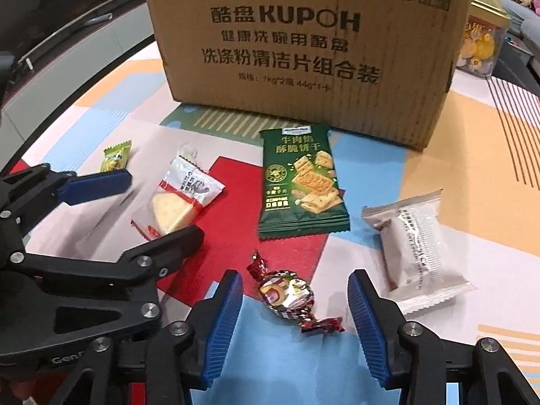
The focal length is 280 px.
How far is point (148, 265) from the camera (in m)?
0.104
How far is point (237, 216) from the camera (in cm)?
16.9
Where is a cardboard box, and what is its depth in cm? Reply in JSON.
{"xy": [339, 24], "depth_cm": 13.8}
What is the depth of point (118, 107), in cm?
26.5
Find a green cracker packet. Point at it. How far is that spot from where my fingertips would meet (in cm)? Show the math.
Where the fingertips would meet: pixel (297, 277), depth ≈ 12.9 cm
Green cracker packet: pixel (302, 201), depth ≈ 16.2 cm
Ahead = object depth − fingertip depth = 16.2 − 12.9 = 3.3 cm
Right of the fingertips ≈ 0.3 cm
Down from the fingertips ≈ -3.7 cm
Straight-line distance = √(ahead² + right² + down²) = √(3.3² + 0.3² + (-3.7)²) = 5.0 cm
